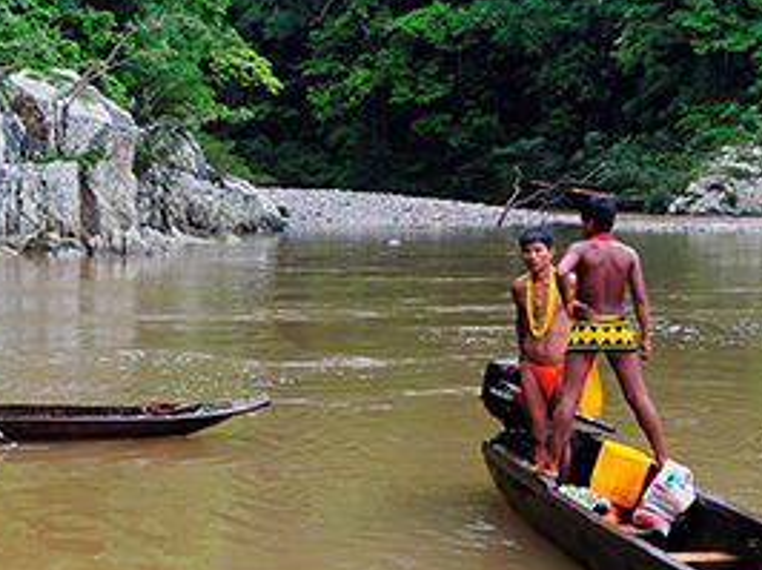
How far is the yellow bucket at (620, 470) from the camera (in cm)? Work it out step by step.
Edge pixels: (633, 447), (612, 505)
Physical size: about 28.1 cm
Size in the image = sqrt((633 - 612)^2 + (505 - 447)^2) = 62 px
Focal length: about 1240 px
Distance = focal length * physical size / size in the image = 1240 * 28.1 / 62 = 562.0 cm
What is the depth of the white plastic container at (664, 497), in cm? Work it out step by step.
Edge pixels: (686, 466), (645, 528)
Physical size: about 30.4 cm
Size in the image = sqrt((686 - 645)^2 + (528 - 466)^2) = 74 px
Distance = focal length * physical size / size in the image = 1240 * 30.4 / 74 = 509.4 cm
